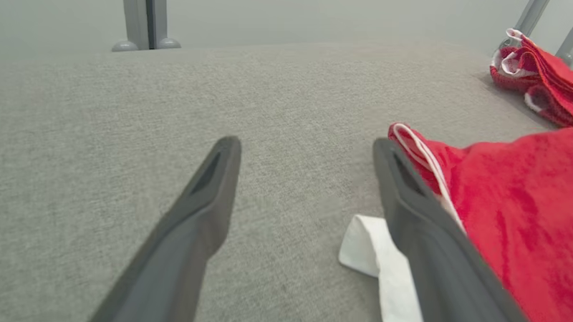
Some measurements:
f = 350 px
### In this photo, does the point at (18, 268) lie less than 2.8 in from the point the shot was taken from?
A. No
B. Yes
A.

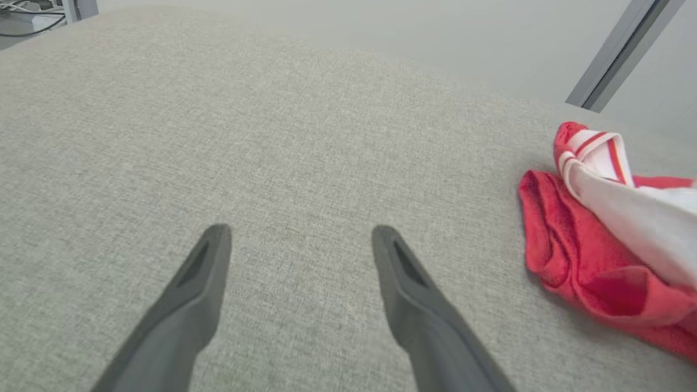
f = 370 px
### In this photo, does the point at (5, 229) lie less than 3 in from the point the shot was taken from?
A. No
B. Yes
A.

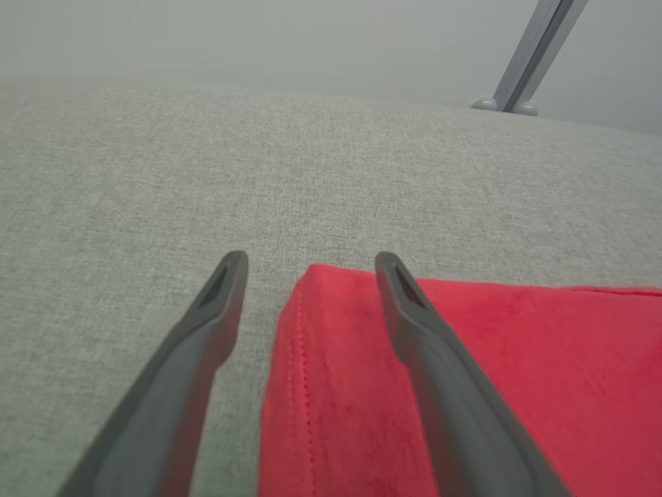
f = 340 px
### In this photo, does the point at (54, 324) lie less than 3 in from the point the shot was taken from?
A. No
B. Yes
A.

